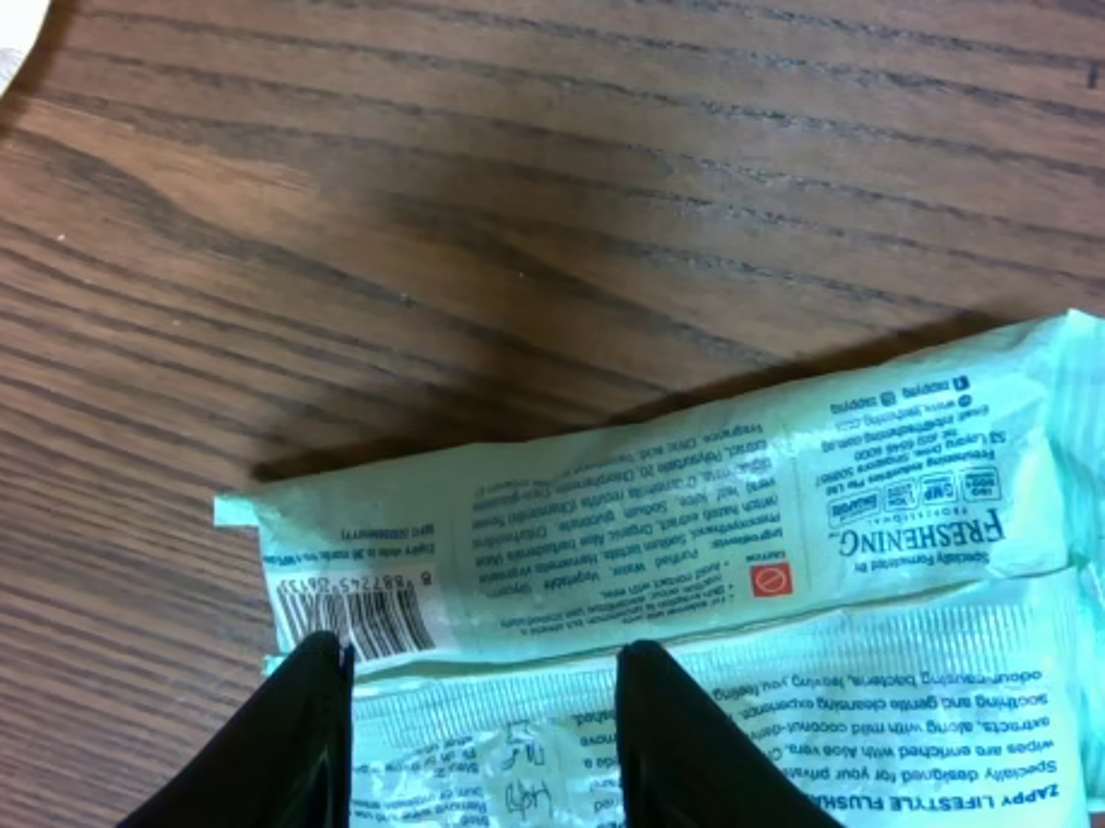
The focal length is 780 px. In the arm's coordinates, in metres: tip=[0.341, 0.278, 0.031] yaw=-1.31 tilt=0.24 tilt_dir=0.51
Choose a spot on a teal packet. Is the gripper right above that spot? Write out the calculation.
Teal packet: at (894, 480)
Where the gripper would land: (513, 601)
Gap right in the picture: about 0.052 m
Gap up in the picture: about 0.020 m
Picture right, in the arm's axes = (cos(yaw), sin(yaw)) = (cos(-1.31), sin(-1.31)) = (0.258, -0.966)
Picture up, in the arm's axes = (-sin(yaw), cos(yaw)) = (0.966, 0.258)
Move = gap right * picture right + gap up * picture up = 0.052 * (0.258, -0.966) + 0.020 * (0.966, 0.258) = (0.033, -0.045) m
Goal = tip + move = (0.341, 0.278) + (0.033, -0.045) = (0.374, 0.233) m
Distance to move = sqrt(0.033^2 + (-0.045)^2) = 0.056 m
Lined up (within 0.02 m)? 0.056 >= 0.02, so no
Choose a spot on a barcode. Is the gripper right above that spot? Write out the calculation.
Barcode: at (376, 622)
Where the gripper would land: (513, 601)
Gap right in the picture: about -0.021 m
Gap up in the picture: about -0.005 m
Picture right, in the arm's axes = (cos(yaw), sin(yaw)) = (cos(-1.31), sin(-1.31)) = (0.258, -0.966)
Picture up, in the arm's axes = (-sin(yaw), cos(yaw)) = (0.966, 0.258)
Move = gap right * picture right + gap up * picture up = -0.021 * (0.258, -0.966) + (-0.005) * (0.966, 0.258) = (-0.010, 0.019) m
Goal = tip + move = (0.341, 0.278) + (-0.010, 0.019) = (0.331, 0.297) m
Distance to move = sqrt((-0.010)^2 + 0.019^2) = 0.021 m
Lined up (within 0.02 m)? 0.021 >= 0.02, so no
